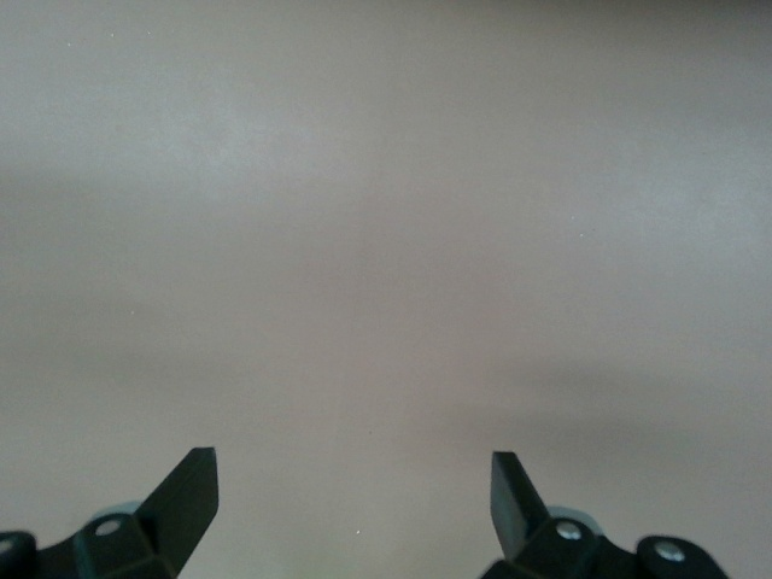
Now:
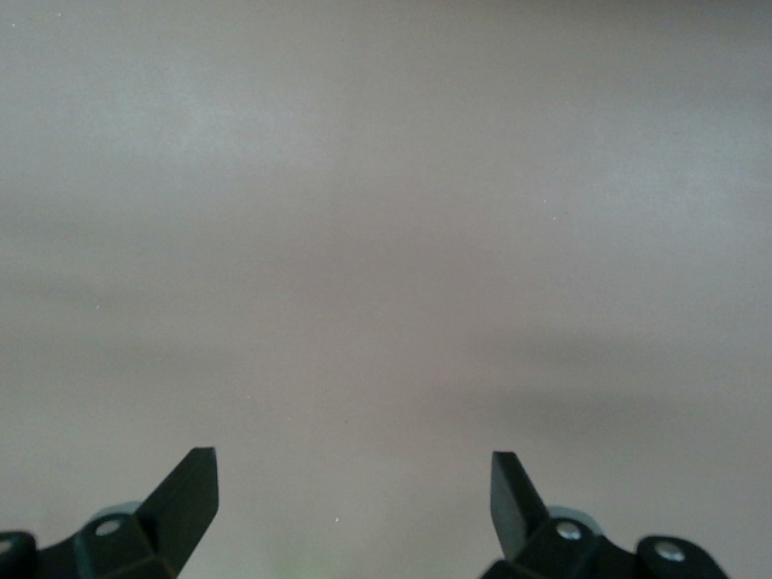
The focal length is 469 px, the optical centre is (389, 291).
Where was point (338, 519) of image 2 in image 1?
[359, 531]
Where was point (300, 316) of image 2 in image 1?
[328, 326]
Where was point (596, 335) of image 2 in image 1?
[622, 352]
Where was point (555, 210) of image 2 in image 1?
[582, 227]
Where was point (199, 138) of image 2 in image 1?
[237, 151]
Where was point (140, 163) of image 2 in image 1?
[179, 174]
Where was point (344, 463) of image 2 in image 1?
[366, 475]
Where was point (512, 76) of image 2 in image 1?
[541, 96]
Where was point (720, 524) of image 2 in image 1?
[752, 551]
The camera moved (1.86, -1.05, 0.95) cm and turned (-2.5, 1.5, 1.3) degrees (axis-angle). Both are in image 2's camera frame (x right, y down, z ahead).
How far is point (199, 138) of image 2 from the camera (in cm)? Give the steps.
In image 1: (237, 151)
Lens distortion: small
Corrected for the turn = (237, 151) rotated by (2.5, -1.5, -1.3) degrees = (218, 131)
Disparity in x = 218 - 199 = 19 px
Pixels from centre = 218 - 389 = -171 px
Depth = (focal length * move right - pixels from centre * move ahead) / disparity = (469 * 1.86 - (-171) * 0.95) / 19 = (872.34 - (-162.45)) / 19 = 1034.79 / 19 = 54.5 cm
